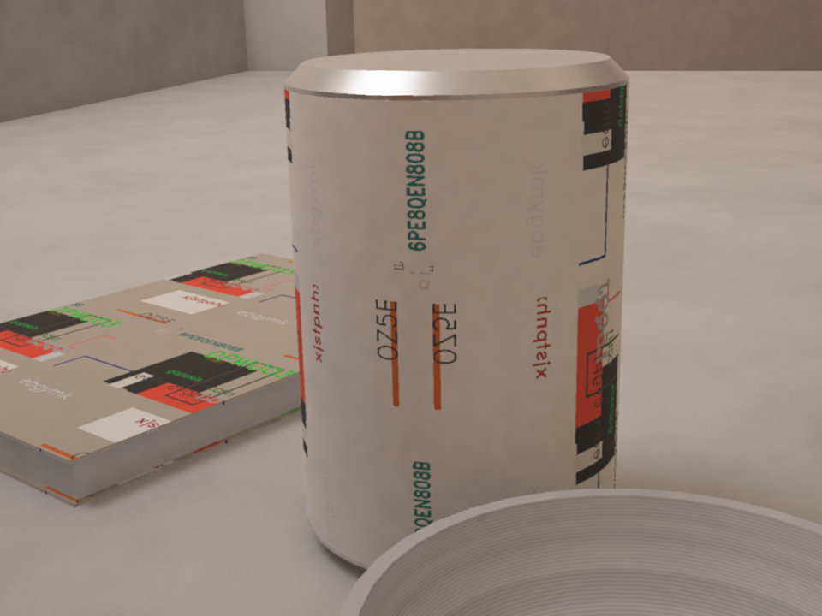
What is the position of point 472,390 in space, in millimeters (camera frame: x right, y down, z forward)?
(12, 17, 222)

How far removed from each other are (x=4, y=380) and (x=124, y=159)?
527 millimetres

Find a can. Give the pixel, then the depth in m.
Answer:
[455, 281], 0.216 m

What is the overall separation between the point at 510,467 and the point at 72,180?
1.951 feet

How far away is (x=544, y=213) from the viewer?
0.707 ft

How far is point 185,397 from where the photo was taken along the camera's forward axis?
0.319 meters

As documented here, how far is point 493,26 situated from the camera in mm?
2762

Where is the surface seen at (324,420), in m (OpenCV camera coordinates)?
(-0.019, 0.024, 0.240)

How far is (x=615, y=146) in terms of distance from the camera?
22.6 centimetres

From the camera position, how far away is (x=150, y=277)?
19.70 inches

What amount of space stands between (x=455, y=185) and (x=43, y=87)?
1.030 meters

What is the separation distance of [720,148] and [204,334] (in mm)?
557

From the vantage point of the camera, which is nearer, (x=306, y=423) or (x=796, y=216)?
(x=306, y=423)

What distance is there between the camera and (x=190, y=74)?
145.8cm

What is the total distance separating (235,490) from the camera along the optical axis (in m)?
0.289

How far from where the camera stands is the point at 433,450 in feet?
0.743

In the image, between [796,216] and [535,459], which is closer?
[535,459]

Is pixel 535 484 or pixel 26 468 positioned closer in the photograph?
pixel 535 484
